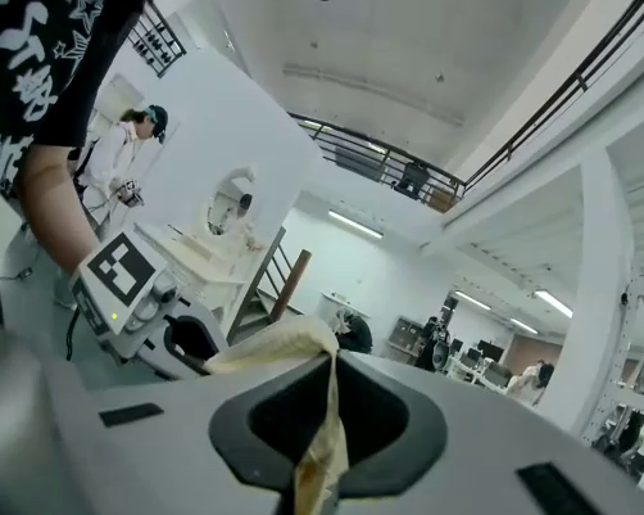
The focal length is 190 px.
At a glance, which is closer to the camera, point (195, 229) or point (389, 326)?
point (195, 229)

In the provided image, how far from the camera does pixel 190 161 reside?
1.58 meters

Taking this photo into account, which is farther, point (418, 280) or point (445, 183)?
point (418, 280)

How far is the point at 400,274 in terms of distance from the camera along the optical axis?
12.639 feet

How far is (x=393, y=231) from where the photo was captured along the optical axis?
400.1 centimetres

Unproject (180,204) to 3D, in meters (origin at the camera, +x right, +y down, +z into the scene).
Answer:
(-1.322, -0.482, 1.576)

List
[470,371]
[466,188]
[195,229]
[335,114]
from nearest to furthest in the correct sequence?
[195,229] → [466,188] → [470,371] → [335,114]

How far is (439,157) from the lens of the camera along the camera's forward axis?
16.509 feet

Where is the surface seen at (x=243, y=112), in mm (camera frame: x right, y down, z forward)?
(-840, -1486, 1674)

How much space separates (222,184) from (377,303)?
134.26 inches

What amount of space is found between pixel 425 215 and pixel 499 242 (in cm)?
122.2

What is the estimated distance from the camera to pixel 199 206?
1.58 meters

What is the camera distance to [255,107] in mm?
1691

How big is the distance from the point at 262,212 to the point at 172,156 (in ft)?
3.92

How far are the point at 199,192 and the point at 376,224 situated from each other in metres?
3.28

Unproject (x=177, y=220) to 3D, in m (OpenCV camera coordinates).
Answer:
(-1.333, -0.338, 1.572)

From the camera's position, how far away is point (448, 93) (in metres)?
3.05

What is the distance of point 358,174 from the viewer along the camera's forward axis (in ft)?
10.28

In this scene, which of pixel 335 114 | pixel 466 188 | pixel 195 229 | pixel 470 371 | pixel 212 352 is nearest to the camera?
pixel 212 352

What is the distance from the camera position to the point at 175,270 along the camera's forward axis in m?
1.08

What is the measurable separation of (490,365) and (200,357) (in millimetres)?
5562

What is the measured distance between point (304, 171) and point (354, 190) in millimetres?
1801

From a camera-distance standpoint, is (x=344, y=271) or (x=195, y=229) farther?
(x=344, y=271)
